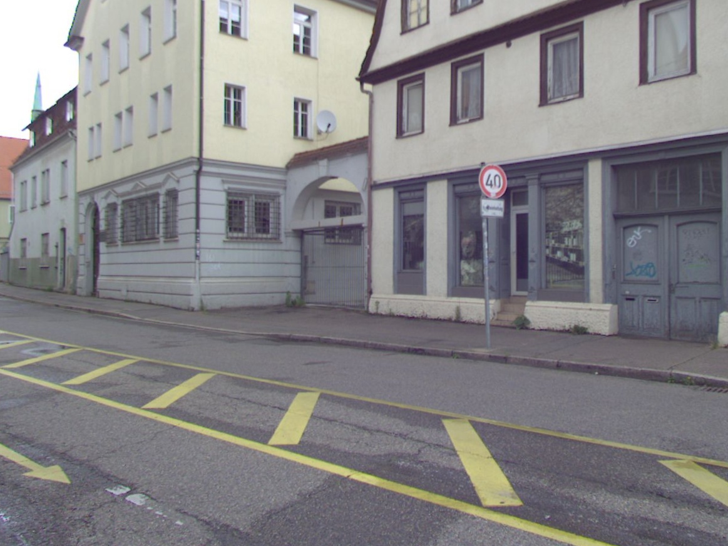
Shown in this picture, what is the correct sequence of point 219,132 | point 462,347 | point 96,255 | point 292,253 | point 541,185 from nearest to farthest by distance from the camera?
point 462,347, point 541,185, point 219,132, point 292,253, point 96,255

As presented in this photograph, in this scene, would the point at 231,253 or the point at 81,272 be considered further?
the point at 81,272

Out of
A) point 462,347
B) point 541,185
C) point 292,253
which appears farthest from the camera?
point 292,253

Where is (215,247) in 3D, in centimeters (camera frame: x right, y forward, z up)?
(-461, 1976, 77)

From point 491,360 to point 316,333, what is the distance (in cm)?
465

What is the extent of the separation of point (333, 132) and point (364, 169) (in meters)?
4.48

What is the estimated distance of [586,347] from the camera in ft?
35.6

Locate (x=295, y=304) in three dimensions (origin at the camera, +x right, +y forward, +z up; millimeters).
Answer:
(-2239, 20708, -998)

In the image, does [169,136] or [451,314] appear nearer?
[451,314]

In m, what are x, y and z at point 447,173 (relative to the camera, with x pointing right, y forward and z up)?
(2.06, 15.24, 2.39)

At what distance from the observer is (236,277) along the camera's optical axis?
20.2m

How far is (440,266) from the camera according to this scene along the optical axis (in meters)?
15.6

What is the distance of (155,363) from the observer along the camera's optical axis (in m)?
9.61

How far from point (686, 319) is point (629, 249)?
1.70m

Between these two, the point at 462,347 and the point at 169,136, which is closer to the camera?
the point at 462,347

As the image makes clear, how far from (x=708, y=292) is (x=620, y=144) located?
319cm

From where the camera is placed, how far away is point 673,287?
11354 millimetres

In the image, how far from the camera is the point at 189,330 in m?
15.3

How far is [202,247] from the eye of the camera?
19532mm

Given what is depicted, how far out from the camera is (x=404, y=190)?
653 inches

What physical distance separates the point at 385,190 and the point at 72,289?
18.1m

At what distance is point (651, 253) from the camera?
1174 centimetres

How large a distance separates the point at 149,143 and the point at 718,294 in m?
18.0
